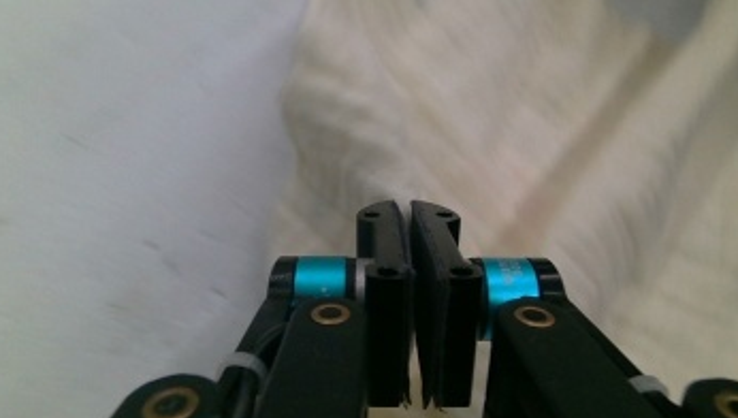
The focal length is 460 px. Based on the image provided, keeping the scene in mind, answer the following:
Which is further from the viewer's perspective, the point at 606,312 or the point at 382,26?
the point at 382,26

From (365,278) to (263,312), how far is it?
0.062 ft

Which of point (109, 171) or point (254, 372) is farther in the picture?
point (109, 171)

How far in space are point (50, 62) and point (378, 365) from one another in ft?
0.53

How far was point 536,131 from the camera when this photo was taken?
0.18 metres

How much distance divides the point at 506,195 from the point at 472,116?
3.4cm

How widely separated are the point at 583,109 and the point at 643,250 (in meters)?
0.06

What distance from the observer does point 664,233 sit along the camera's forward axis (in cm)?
16.9

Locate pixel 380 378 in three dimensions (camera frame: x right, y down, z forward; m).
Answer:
(0.002, 0.030, 0.081)

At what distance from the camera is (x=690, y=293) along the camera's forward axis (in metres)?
0.16

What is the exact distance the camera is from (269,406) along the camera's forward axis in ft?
0.18

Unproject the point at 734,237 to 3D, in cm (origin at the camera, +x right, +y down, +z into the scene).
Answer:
(13.8, 1.1, 17.6)

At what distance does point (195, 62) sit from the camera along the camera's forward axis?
174 millimetres

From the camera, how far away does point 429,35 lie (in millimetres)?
190

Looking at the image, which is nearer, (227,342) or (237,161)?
(227,342)

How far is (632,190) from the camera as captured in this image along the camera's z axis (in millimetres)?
165

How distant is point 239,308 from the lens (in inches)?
5.15

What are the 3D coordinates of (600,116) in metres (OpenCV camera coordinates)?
(0.094, -0.038, 0.190)

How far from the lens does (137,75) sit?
166 millimetres

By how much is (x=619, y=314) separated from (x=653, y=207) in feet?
0.14

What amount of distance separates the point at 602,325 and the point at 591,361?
0.298ft

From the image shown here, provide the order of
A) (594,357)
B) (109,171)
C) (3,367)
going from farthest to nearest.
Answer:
(109,171) → (3,367) → (594,357)

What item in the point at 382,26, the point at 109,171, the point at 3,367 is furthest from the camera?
the point at 382,26
